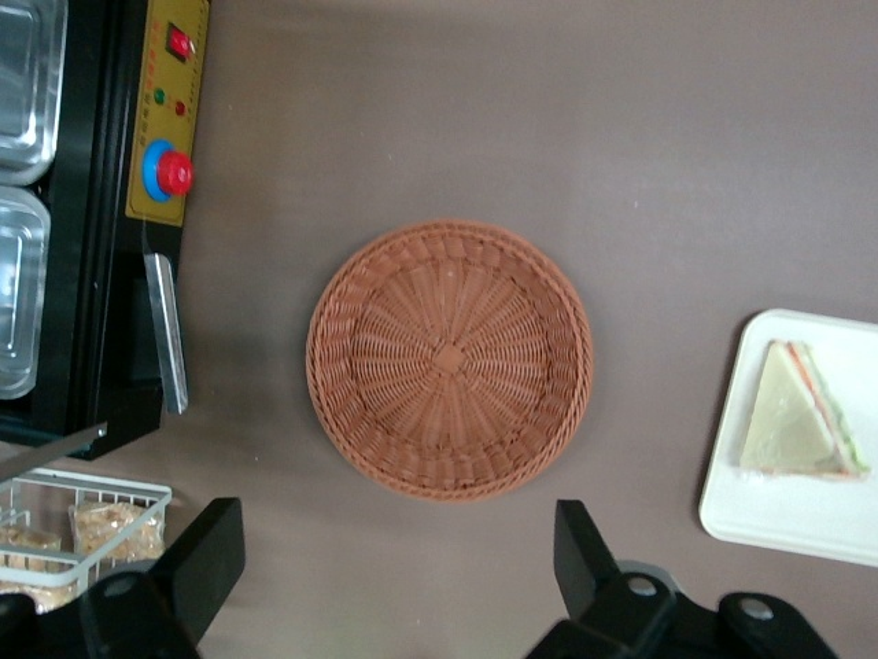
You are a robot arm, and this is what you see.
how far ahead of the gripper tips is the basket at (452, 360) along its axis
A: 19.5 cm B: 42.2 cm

B: 42.2 cm

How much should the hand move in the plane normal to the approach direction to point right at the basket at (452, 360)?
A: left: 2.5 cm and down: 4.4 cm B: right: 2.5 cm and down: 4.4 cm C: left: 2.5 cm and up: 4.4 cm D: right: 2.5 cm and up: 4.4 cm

B: right: 2.5 cm and down: 4.4 cm

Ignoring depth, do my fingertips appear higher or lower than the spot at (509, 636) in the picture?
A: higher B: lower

A: higher

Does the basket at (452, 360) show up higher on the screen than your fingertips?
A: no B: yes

B: yes

